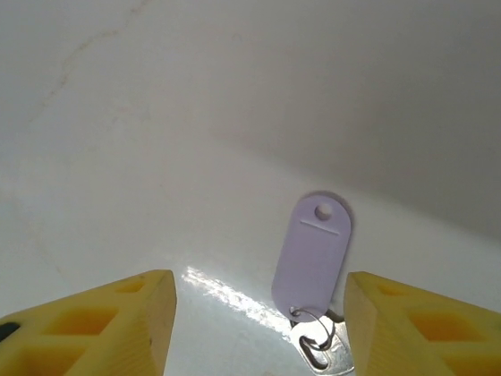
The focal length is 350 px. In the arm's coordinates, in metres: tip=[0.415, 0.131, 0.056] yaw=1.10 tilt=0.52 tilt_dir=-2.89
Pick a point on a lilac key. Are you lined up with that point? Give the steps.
Lilac key: at (313, 255)
Where the gripper would land: (298, 242)
Gap right in the picture ≈ 0.006 m
Gap up in the picture ≈ -0.005 m
Picture right, in the arm's axes = (cos(yaw), sin(yaw)) = (cos(1.10), sin(1.10)) = (0.454, 0.891)
Picture up, in the arm's axes = (-sin(yaw), cos(yaw)) = (-0.891, 0.454)
Move = gap right × picture right + gap up × picture up = 0.006 × (0.454, 0.891) + (-0.005) × (-0.891, 0.454) = (0.007, 0.003) m
Target = tip + move = (0.415, 0.131) + (0.007, 0.003) = (0.422, 0.134) m
Distance to move = √(0.007² + 0.003²) = 0.008 m
Lined up (within 0.02 m)? 0.008 < 0.02, so yes
